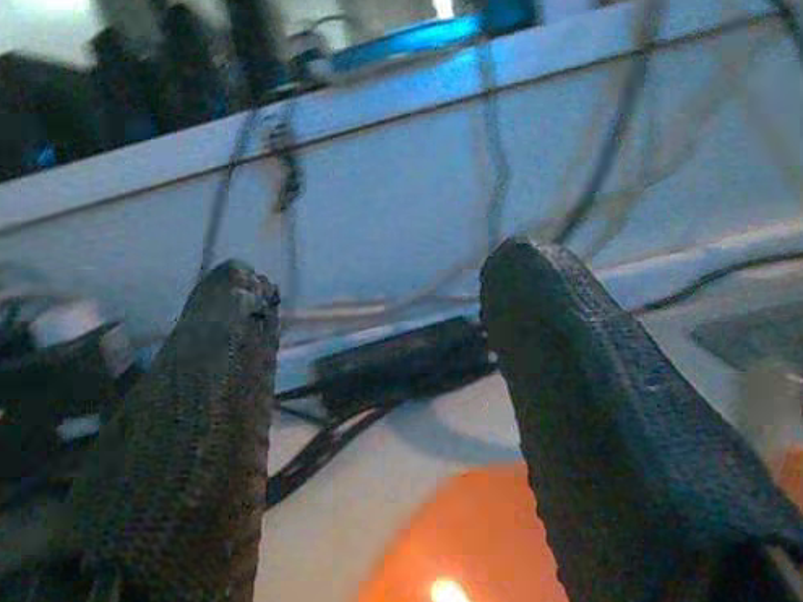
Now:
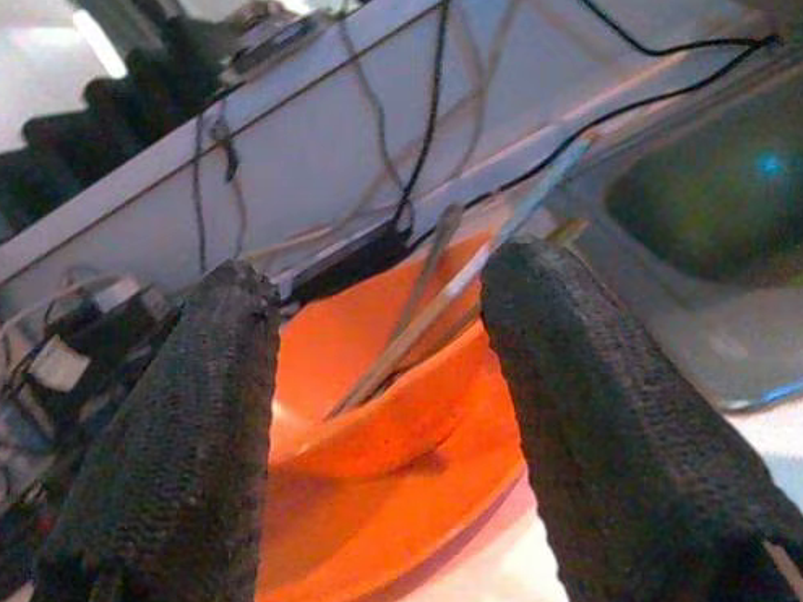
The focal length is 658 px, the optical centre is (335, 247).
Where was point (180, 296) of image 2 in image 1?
[154, 344]
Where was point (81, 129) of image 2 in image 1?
[73, 88]
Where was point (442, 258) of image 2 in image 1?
hidden
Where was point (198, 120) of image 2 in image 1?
[250, 117]
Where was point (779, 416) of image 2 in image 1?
out of view
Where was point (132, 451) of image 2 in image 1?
on the gripper
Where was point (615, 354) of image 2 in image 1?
on the gripper
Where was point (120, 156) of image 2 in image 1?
[118, 136]
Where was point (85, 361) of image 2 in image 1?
out of view
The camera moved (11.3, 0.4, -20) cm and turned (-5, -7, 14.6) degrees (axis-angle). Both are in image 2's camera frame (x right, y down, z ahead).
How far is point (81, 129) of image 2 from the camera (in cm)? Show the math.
Match in image 1: (73, 88)
Lens distortion: small
With the camera's turn undone = (73, 88) rotated by (5, 7, -14.6) degrees = (120, 95)
Shift in x = 120 - 81 = 39 px
Pixels from centre = 120 - 335 = -215 px
Depth = (focal length * move right - pixels from centre * move ahead) / shift = (658 * 11.3 - (-215) * (-20)) / 39 = (7435.4 - 4300) / 39 = 3135.4 / 39 = 80.4 cm
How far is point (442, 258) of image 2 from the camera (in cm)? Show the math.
Match in image 1: hidden, so can't triangulate
Depth: about 40.9 cm
